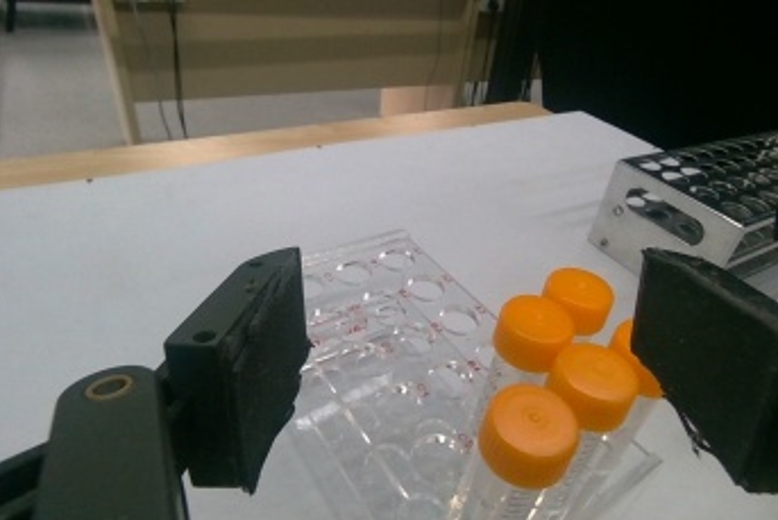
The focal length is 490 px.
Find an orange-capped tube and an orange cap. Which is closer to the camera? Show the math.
Orange-capped tube: at (581, 291), depth ~ 14.7 cm
Orange cap: at (527, 441), depth ~ 10.2 cm
Comparison: 10.2 < 14.7
Closer: orange cap
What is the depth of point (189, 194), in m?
0.39
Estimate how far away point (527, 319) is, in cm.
13.5
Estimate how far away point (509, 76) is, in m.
1.56
